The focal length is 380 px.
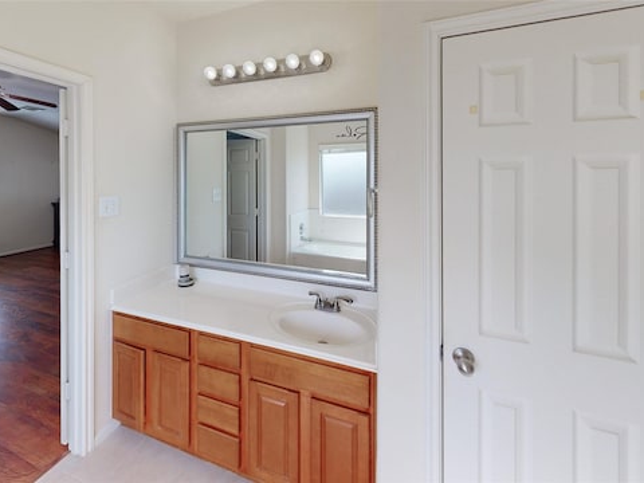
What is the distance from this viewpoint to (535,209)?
117 cm

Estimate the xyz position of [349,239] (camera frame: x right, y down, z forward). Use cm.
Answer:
(14, -1, 204)

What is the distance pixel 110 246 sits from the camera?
2.04 m

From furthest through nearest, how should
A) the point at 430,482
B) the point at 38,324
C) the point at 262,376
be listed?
the point at 38,324 → the point at 262,376 → the point at 430,482

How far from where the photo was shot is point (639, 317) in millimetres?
1101

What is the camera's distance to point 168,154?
2.40m

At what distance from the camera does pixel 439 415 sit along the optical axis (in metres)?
1.31

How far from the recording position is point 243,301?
214 centimetres

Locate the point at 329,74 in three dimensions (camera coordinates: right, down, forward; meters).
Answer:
(0.03, -0.88, 2.02)

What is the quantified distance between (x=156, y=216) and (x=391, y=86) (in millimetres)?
1695

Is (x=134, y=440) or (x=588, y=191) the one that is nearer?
(x=588, y=191)

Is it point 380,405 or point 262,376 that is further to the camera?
point 262,376

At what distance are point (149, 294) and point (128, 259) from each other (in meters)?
0.24

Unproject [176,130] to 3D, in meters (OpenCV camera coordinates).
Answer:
(-0.95, -0.72, 2.42)

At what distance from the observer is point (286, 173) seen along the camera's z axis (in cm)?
219

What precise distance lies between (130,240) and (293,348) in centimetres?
123

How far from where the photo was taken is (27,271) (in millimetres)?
5641

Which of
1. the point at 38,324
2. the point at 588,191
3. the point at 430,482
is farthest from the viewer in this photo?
the point at 38,324

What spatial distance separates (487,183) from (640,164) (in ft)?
1.20

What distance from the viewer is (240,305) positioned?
2072 millimetres

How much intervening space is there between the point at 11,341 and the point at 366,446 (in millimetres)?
3386

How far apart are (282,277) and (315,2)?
1488 mm

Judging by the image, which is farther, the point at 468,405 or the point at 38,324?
the point at 38,324
